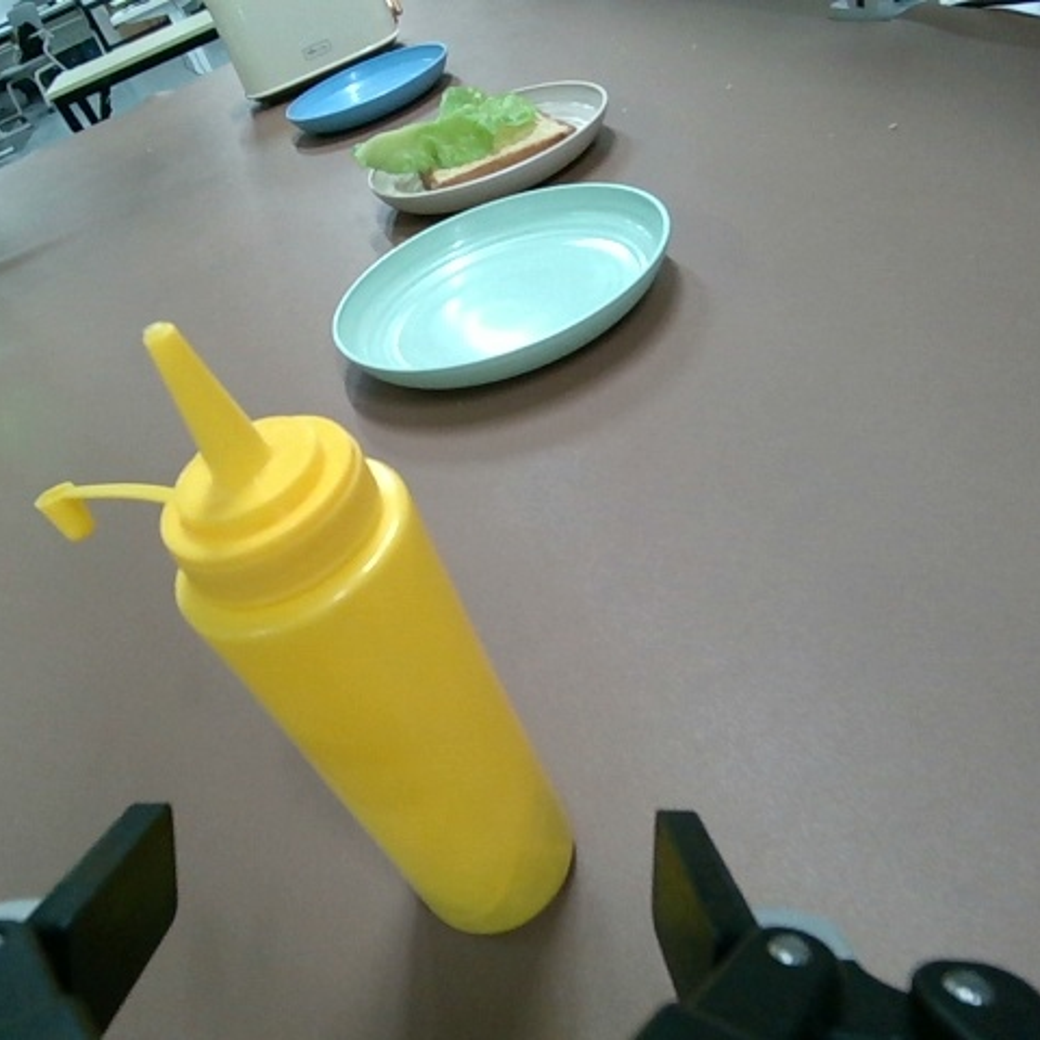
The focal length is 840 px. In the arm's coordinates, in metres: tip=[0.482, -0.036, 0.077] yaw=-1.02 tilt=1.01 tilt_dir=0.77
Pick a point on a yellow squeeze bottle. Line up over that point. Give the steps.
Yellow squeeze bottle: at (315, 583)
Spot straight below the gripper: (537, 979)
Offset right in the image ≈ 0.003 m
Offset up in the image ≈ 0.013 m
Image right, in the arm's axes = (cos(yaw), sin(yaw)) = (cos(-1.02), sin(-1.02)) = (0.523, -0.852)
Image up, in the arm's axes = (-sin(yaw), cos(yaw)) = (0.852, 0.523)
Move = offset right × image right + offset up × image up = 0.003 × (0.523, -0.852) + 0.013 × (0.852, 0.523) = (0.013, 0.004) m
New position = tip + move = (0.482, -0.036) + (0.013, 0.004) = (0.495, -0.032) m
Length of the move = √(0.013² + 0.004²) = 0.014 m
Lined up before the move (within 0.02 m)? 0.014 < 0.02, so yes
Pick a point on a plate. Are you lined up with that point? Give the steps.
Plate: at (512, 282)
Spot straight below the gripper: (537, 979)
Offset right in the image ≈ 0.015 m (as if seen from straight overhead; perspective puts the point's pixel left of the landing spot)
Offset up in the image ≈ 0.383 m
Image right, in the arm's axes = (cos(yaw), sin(yaw)) = (cos(-1.02), sin(-1.02)) = (0.523, -0.852)
Image up, in the arm's axes = (-sin(yaw), cos(yaw)) = (0.852, 0.523)
Move = offset right × image right + offset up × image up = 0.015 × (0.523, -0.852) + 0.383 × (0.852, 0.523) = (0.334, 0.188) m
New position = tip + move = (0.482, -0.036) + (0.334, 0.188) = (0.816, 0.152) m
Length of the move = √(0.334² + 0.188²) = 0.383 m
Lined up (within 0.02 m)? 0.383 ≥ 0.02, so no
